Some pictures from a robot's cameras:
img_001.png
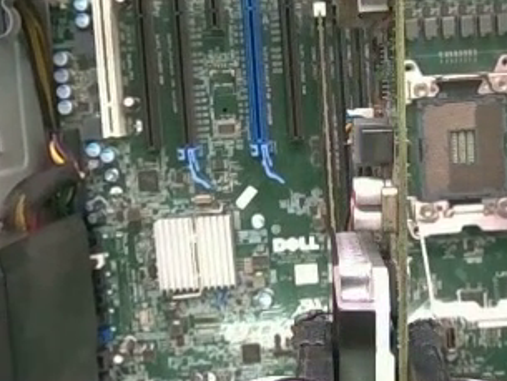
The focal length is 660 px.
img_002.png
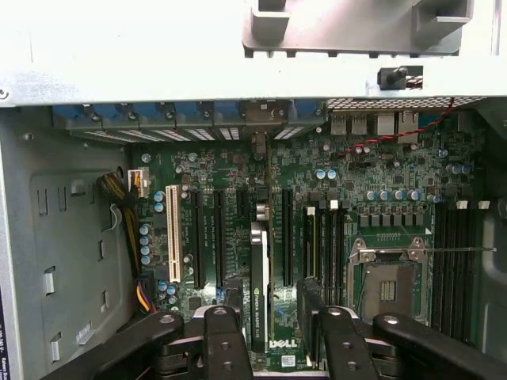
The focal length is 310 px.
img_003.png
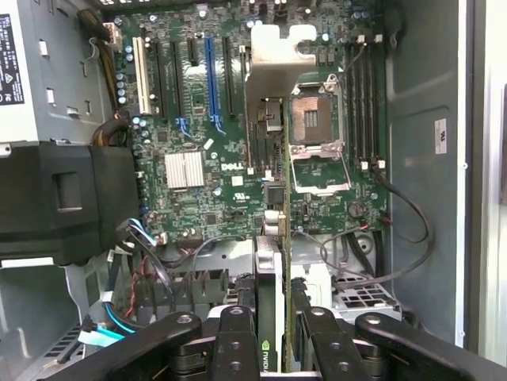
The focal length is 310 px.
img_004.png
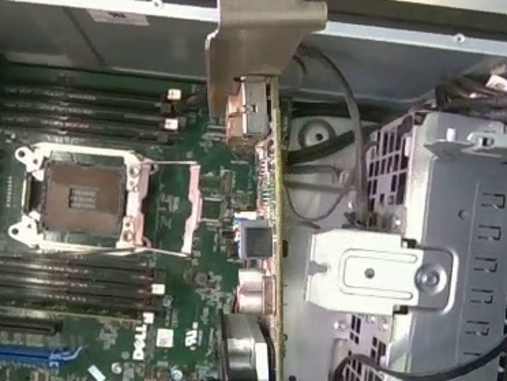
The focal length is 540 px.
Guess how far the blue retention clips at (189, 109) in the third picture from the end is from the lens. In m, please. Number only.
0.159
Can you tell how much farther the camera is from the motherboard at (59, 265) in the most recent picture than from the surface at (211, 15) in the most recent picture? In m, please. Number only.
0.127
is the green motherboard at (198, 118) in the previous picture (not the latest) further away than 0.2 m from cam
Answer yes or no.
Yes.
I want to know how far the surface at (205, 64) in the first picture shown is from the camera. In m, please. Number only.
0.375
